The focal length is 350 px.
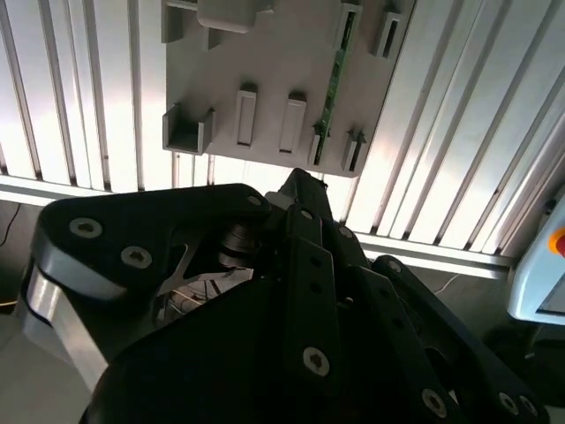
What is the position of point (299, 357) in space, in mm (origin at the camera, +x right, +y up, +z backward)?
(3, -28, -66)

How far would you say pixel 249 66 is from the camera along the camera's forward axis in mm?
322

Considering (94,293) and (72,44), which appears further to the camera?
(72,44)

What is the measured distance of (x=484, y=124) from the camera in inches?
13.68

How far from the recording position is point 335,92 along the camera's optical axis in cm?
30.8

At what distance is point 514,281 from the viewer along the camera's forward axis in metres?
0.409

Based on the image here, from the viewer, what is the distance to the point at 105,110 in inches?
14.07

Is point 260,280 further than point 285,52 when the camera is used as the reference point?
No

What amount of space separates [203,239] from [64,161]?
36.5cm

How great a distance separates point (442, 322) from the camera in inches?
4.10

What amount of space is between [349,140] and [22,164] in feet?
1.198

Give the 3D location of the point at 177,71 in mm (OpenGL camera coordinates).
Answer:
(-97, 129, -327)

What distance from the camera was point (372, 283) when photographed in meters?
0.100

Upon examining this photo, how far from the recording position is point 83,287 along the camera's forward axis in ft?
0.231

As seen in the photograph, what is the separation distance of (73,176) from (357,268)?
1.319 feet

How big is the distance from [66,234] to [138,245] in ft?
0.047

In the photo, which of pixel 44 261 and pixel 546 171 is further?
pixel 546 171

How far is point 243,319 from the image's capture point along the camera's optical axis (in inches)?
3.01

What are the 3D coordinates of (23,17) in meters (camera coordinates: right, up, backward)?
(-0.234, 0.174, -0.314)

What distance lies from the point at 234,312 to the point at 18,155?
1.409ft

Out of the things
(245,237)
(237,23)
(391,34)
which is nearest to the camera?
(245,237)

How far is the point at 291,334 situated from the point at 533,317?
493 mm

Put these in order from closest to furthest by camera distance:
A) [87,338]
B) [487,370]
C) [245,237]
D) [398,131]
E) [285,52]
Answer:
[87,338] < [487,370] < [245,237] < [285,52] < [398,131]
